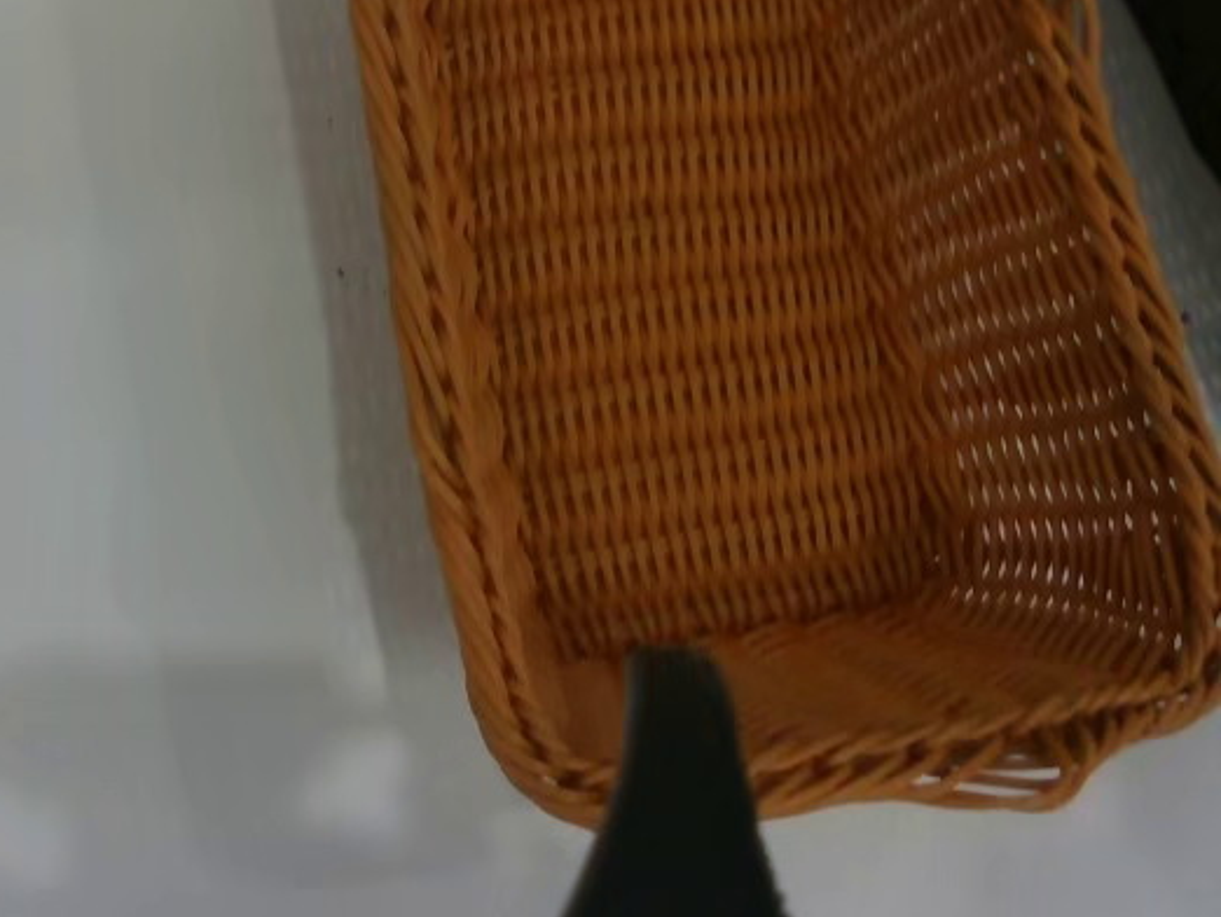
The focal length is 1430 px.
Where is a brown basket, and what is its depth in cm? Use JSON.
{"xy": [791, 345], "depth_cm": 43.1}
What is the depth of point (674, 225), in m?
0.43
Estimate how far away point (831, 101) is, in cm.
45.4
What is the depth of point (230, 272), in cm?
41.6
